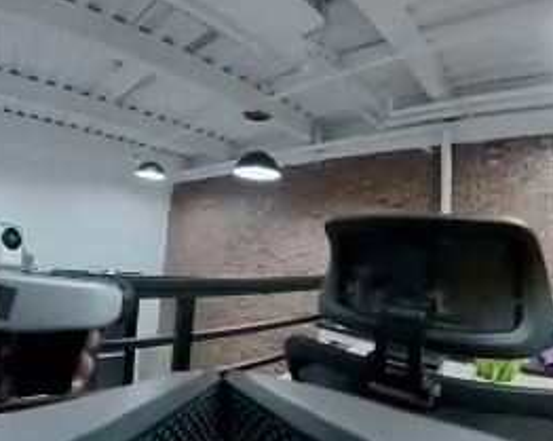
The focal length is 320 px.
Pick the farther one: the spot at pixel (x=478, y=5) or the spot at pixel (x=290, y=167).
the spot at pixel (x=290, y=167)
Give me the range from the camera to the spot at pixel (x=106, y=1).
around 2.12 meters
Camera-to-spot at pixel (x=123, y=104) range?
around 4.30 meters
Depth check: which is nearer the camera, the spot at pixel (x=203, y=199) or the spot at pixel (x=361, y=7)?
the spot at pixel (x=361, y=7)
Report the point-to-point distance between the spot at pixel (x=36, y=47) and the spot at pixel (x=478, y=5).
around 4.23 meters
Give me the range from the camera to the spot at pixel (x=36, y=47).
around 2.64 meters
